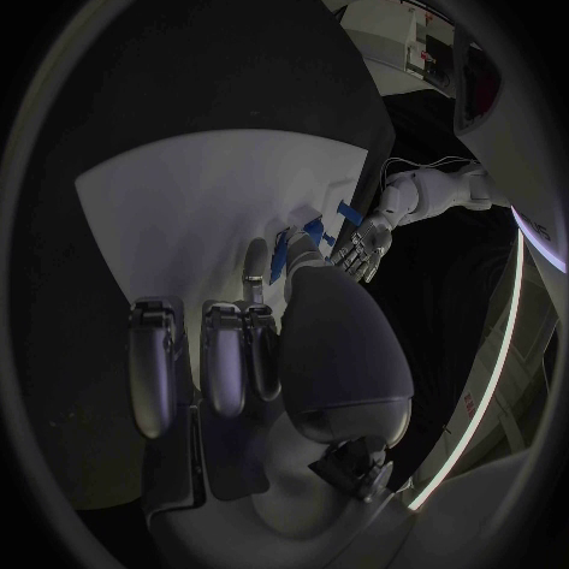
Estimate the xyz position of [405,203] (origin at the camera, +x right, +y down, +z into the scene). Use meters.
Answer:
(0.316, -0.167, 0.331)

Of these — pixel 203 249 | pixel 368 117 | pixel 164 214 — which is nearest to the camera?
pixel 164 214

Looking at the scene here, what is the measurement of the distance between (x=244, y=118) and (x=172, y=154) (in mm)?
49

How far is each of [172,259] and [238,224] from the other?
5.7 cm

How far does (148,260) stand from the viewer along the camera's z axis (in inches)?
3.05

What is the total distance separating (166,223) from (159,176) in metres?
0.024

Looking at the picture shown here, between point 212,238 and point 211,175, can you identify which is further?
point 212,238

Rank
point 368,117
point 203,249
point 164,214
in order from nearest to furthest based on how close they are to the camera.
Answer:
1. point 164,214
2. point 203,249
3. point 368,117

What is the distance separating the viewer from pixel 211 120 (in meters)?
0.066

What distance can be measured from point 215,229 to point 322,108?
5.80 inches

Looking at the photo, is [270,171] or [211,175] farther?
[270,171]

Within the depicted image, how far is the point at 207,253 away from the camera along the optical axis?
116 mm

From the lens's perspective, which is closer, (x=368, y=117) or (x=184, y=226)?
(x=184, y=226)

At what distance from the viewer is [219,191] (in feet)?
0.319

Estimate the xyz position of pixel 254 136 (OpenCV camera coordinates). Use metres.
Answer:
(-0.020, -0.083, 0.093)

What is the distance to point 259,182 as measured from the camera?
4.71 inches

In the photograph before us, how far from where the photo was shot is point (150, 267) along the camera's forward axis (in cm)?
8.0

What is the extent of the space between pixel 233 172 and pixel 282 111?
57 millimetres

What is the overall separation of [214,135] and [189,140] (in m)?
0.016

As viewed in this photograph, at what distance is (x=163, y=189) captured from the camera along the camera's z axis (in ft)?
0.217

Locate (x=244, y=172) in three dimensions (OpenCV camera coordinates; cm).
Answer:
(-2.8, -6.5, 10.4)

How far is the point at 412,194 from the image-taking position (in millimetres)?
325

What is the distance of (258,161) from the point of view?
10.7 cm
